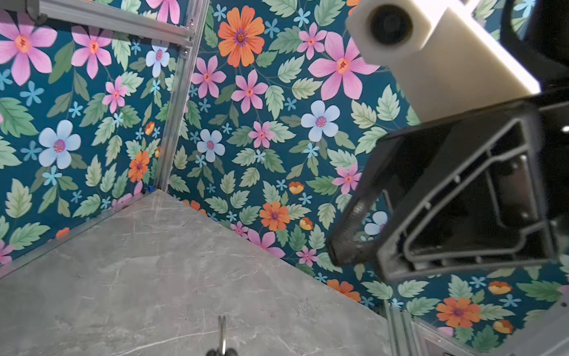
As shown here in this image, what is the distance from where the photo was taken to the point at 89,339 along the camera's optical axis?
35.3 centimetres

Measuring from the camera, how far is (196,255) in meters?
0.618

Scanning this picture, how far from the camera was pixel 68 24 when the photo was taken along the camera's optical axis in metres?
0.392

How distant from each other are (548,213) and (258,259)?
62.0cm

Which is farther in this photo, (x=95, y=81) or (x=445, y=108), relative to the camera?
(x=95, y=81)

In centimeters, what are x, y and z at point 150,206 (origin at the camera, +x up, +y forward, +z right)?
(-7.2, 69.3, -36.4)

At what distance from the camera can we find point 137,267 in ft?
1.662

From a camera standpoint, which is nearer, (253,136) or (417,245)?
(417,245)

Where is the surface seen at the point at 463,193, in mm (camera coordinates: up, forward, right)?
(-9, 156, 83)

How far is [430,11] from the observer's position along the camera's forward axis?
14.6 centimetres

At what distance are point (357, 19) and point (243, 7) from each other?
0.613 metres

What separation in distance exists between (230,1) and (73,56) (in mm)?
395

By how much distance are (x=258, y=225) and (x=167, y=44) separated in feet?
1.661

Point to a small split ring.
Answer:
[222,337]

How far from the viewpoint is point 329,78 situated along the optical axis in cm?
69.0

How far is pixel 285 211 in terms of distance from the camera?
2.617ft

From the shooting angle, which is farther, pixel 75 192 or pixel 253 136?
pixel 253 136

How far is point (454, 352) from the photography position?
0.749 meters
